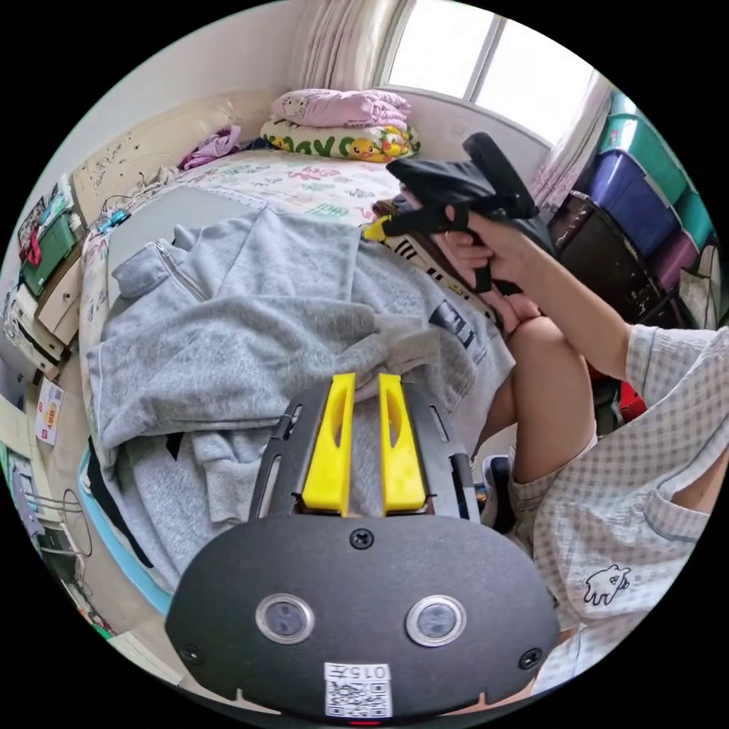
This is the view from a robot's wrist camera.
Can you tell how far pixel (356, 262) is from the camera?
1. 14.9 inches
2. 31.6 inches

1

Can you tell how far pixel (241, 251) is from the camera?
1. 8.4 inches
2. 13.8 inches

2

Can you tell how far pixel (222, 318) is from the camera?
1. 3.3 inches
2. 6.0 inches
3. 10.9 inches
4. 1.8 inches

3

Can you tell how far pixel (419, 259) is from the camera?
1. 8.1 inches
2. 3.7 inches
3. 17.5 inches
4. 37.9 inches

3

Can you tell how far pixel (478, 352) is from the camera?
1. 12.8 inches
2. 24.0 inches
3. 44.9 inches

1

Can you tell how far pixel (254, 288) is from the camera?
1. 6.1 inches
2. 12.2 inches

2

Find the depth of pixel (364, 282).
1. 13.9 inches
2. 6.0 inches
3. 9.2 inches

1

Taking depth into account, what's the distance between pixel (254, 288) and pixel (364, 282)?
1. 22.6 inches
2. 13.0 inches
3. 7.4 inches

3

